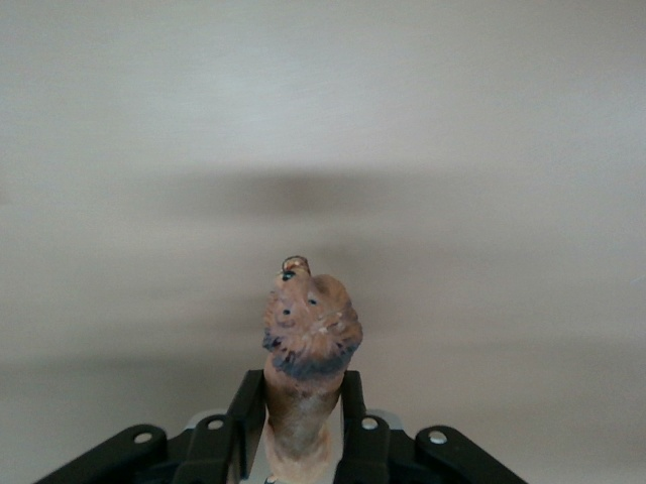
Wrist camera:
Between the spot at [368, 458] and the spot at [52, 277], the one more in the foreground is the spot at [368, 458].
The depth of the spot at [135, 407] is 298 mm.
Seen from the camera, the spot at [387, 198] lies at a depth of 272 mm.
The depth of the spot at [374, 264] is 284 mm.
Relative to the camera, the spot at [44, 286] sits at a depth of 269 mm.
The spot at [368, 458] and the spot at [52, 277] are 265 mm apart.
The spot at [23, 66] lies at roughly 234 mm from the camera.
